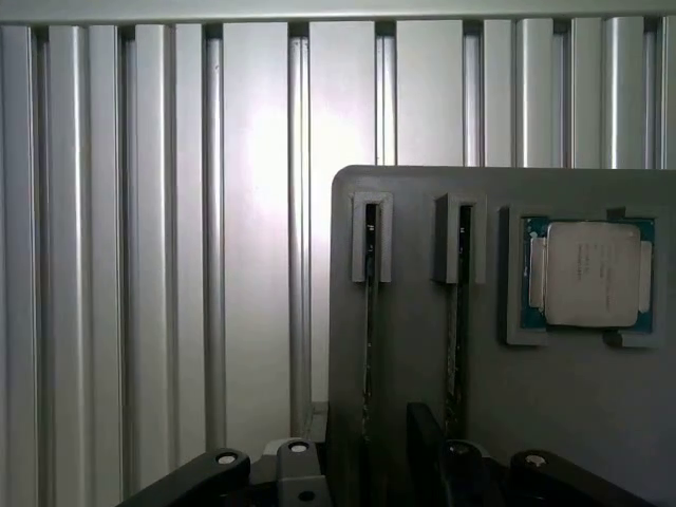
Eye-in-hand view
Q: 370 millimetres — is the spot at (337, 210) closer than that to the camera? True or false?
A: true
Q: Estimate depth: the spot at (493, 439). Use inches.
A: Depth: 7.1 inches.
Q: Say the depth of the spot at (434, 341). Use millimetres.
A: 181 millimetres or so.
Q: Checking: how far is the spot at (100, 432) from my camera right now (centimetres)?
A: That's 19.2 centimetres.
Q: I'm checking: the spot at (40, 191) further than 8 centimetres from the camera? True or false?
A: true
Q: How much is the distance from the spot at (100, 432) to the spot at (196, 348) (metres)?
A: About 0.061 metres.
